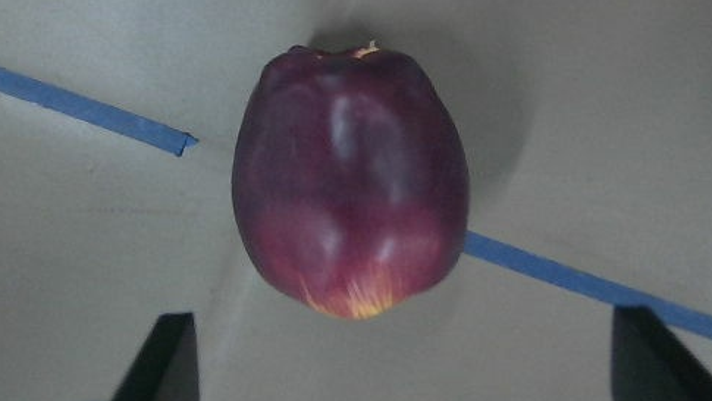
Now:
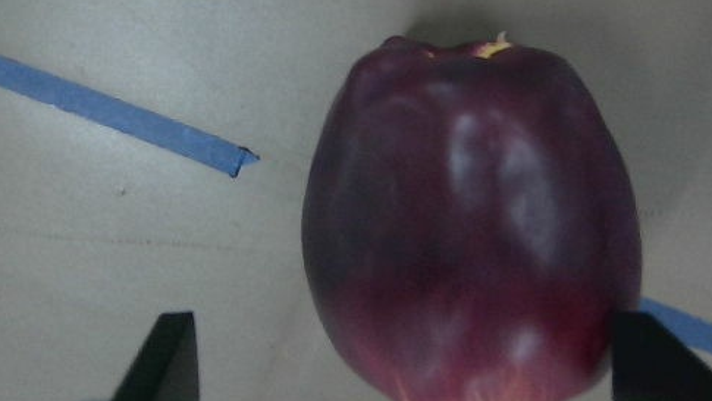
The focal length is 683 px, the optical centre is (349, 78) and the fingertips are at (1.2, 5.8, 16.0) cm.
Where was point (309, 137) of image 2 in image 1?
[235, 123]
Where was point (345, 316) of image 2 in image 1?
[264, 243]
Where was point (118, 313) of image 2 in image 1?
[88, 269]
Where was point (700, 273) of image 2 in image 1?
[533, 219]
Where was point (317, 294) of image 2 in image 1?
[244, 233]
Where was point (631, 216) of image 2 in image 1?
[460, 159]
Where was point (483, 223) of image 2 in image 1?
[355, 168]
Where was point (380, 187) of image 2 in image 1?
[285, 148]
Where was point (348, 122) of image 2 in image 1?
[262, 106]
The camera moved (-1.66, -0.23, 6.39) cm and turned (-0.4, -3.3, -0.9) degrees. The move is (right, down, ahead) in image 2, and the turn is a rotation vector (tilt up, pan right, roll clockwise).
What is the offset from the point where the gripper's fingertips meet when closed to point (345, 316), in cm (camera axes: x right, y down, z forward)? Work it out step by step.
In image 1: (264, 243)
Lens distortion: small
Corrected for the turn = (264, 243) rotated by (0.4, 3.3, 0.9) degrees = (301, 236)
Parallax in y = 236 − 316 = -80 px
Pixels from centre = 236 − 78 = 158 px
Depth = (focal length × move down − pixels from centre × move ahead) ÷ parallax = (683 × (-0.23) − 158 × 6.39) ÷ (-80) = (-157.09 − 1009.62) ÷ (-80) = -1166.71 ÷ (-80) = 14.6 cm
Right of the camera = (x − centre x) × depth ÷ focal length = (345 − 349) × 14.6 ÷ 683 = -0.1 cm
Down from the camera = (y − centre y) × depth ÷ focal length = (316 − 78) × 14.6 ÷ 683 = 5.1 cm
Offset = (right, down, depth) − fingertips = (-0.1, 5.1, 14.6) − (1.2, 5.8, 16.0) = (-1.3, -0.7, -1.4) cm
If I closed now, would that point be between the fingertips? yes
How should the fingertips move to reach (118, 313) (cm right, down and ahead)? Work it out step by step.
In image 1: (88, 269)
Lens distortion: small
Corrected for the turn = (88, 269) rotated by (0.4, 3.3, 0.9) degrees = (130, 256)
Parallax in y = 256 − 313 = -57 px
Pixels from centre = 256 − 78 = 178 px
Depth = (focal length × move down − pixels from centre × move ahead) ÷ parallax = (683 × (-0.23) − 178 × 6.39) ÷ (-57) = (-157.09 − 1137.42) ÷ (-57) = -1294.51 ÷ (-57) = 22.7 cm
Right of the camera = (x − centre x) × depth ÷ focal length = (118 − 349) × 22.7 ÷ 683 = -7.7 cm
Down from the camera = (y − centre y) × depth ÷ focal length = (313 − 78) × 22.7 ÷ 683 = 7.8 cm
Offset = (right, down, depth) − fingertips = (-7.7, 7.8, 22.7) − (1.2, 5.8, 16.0) = (-8.9, 2.0, 6.7) cm
If I closed now, would that point be between the fingertips? no
